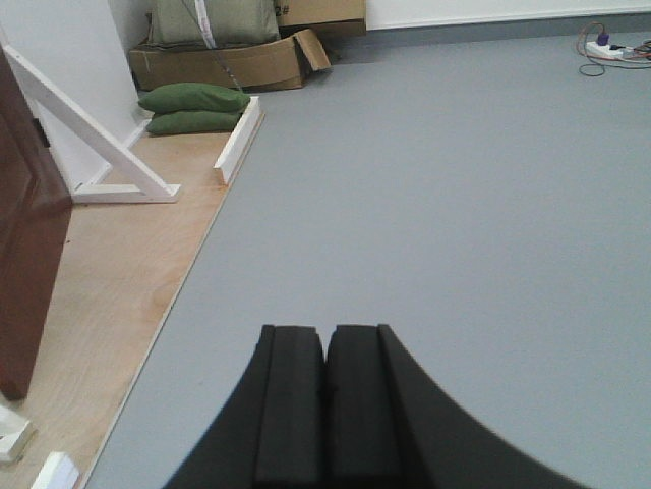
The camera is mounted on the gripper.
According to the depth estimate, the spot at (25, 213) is 1.47 m from the camera.
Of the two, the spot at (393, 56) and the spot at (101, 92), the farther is the spot at (393, 56).
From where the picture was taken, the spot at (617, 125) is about 2.02 m away.
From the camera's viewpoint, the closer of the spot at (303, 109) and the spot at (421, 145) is the spot at (421, 145).
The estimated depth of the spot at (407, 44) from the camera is 3.04 m.
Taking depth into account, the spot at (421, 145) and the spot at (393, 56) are 1.09 m apart.
